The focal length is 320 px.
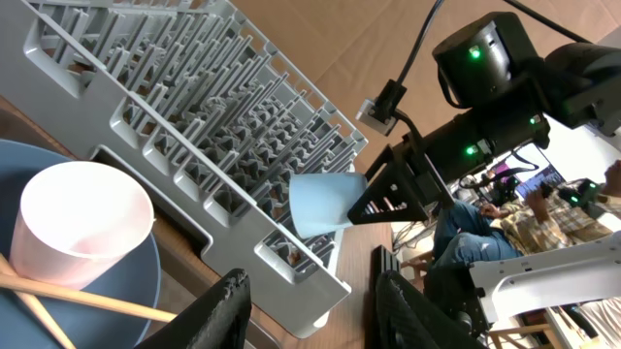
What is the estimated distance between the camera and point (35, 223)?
183 millimetres

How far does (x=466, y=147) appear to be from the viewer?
0.992 feet

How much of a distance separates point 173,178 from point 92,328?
0.14 metres

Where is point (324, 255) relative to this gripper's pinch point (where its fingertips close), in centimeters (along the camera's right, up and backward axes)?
(1.7, -8.0, -34.8)

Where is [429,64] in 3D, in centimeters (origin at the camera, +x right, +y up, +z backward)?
(30.6, 28.9, -82.3)

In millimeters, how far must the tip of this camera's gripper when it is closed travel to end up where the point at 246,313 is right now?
22

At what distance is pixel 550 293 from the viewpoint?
0.39 meters

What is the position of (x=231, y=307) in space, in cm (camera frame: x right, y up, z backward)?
(-2.0, -3.3, -7.8)

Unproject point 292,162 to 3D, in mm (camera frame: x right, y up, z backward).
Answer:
(-38, 23, -598)

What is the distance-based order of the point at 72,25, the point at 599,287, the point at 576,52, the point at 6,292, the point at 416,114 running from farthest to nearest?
the point at 416,114 > the point at 599,287 > the point at 72,25 > the point at 576,52 > the point at 6,292

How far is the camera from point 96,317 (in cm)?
23.8

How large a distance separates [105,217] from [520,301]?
47.0 cm

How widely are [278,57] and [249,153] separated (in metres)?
0.32

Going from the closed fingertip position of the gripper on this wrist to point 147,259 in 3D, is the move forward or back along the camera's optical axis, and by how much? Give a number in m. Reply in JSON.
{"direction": "forward", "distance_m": 0.163}

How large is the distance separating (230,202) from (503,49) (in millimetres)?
290

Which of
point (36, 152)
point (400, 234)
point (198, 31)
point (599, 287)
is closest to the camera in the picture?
point (36, 152)

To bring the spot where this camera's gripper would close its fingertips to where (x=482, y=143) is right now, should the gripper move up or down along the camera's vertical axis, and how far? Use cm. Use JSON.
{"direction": "up", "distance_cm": 6.3}

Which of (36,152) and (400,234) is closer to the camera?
(36,152)

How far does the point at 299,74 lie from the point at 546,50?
60.6 centimetres

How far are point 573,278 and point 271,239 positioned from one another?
1.192 ft

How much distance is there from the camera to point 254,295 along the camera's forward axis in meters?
0.35

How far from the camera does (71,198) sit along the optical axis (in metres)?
0.22

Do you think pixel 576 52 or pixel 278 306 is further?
pixel 278 306

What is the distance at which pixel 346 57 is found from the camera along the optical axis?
851 mm

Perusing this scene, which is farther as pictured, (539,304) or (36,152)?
(539,304)

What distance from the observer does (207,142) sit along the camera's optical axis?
1.528 feet

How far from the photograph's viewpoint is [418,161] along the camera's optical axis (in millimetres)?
296
